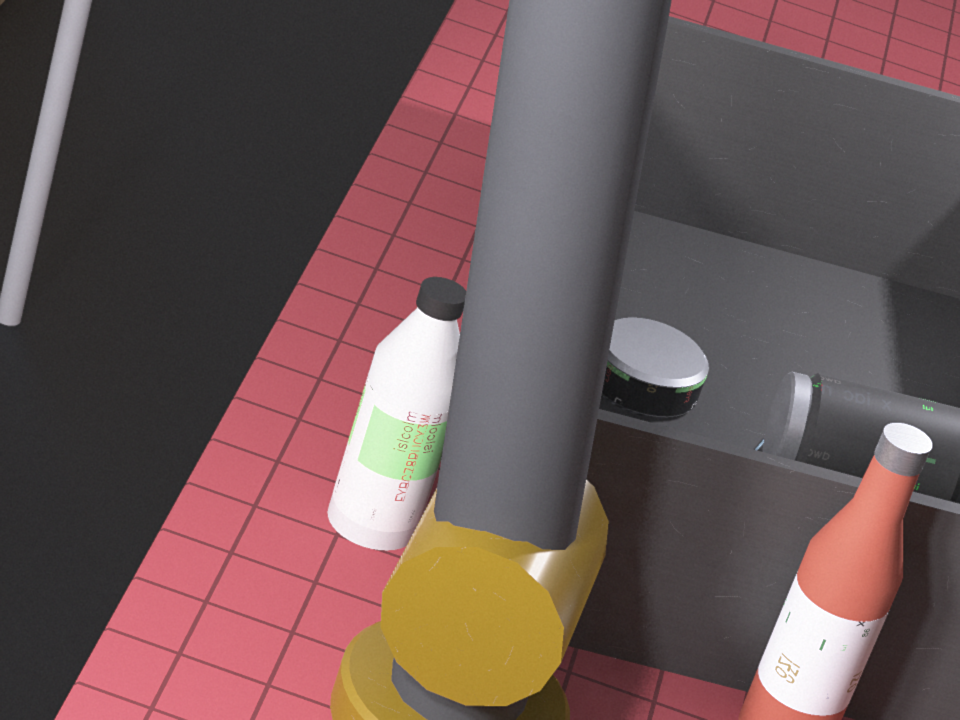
I'm wondering how far the jar seen at [855, 427] is from the spot at pixel [435, 460]. In metres, please. Roughly is fine. -> 0.3 metres
Who's closer to the camera, the bottle seen at [841, 592] or the jar seen at [855, 427]? -> the bottle
Judge whether the can seen at [653, 369] lies more than 3 metres away from the camera. Write 1 for yes and 0 for no. -> 0
Estimate the distance between the camera and the spot at pixel [102, 673]. In metres, please. Roughly is fine. -> 1.7 metres
